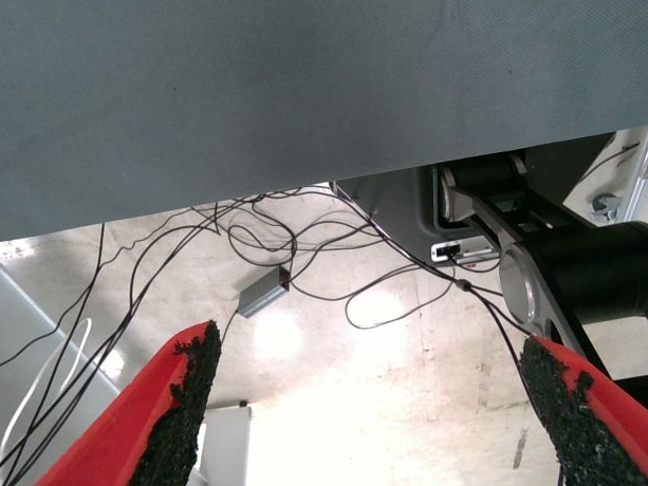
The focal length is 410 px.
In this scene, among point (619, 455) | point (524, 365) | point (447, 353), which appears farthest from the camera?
point (447, 353)

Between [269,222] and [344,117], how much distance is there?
113.9 centimetres

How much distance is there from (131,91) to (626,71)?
0.238 m

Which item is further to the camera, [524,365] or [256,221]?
[256,221]

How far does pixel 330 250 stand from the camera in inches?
55.79

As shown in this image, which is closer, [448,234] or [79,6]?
[79,6]

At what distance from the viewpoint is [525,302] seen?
0.512m

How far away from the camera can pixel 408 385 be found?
1991 millimetres

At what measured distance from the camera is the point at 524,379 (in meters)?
0.095

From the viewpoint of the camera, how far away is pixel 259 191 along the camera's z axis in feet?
0.748

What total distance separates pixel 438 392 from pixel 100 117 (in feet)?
7.017

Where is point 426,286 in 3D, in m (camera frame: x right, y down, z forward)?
(0.391, 0.167, 1.558)

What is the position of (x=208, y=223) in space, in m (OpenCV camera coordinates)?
(-0.365, -0.062, 1.312)

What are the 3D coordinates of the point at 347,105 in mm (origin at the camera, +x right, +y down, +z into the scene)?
(11, -67, 200)

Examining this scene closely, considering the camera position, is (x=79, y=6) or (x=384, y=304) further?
(x=384, y=304)

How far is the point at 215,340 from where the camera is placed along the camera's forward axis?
0.304ft

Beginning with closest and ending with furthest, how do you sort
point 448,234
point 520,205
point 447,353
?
point 520,205, point 448,234, point 447,353

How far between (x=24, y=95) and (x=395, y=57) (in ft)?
0.557

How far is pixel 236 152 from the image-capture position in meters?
0.212

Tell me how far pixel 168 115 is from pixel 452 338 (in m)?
1.769

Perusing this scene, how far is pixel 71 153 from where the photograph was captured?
20.7cm

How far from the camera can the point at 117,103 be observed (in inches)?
7.58

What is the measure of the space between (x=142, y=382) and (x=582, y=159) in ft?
3.373
